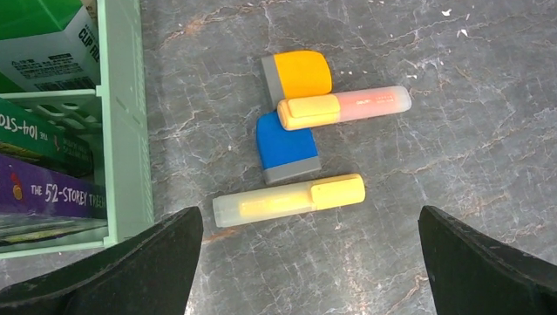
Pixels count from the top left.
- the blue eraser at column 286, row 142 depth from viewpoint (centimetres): 28
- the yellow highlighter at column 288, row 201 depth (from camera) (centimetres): 29
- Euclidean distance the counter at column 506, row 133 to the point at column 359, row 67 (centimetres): 15
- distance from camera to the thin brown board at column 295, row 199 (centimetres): no thin brown board in this image
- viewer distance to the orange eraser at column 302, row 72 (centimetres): 30
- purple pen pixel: not found
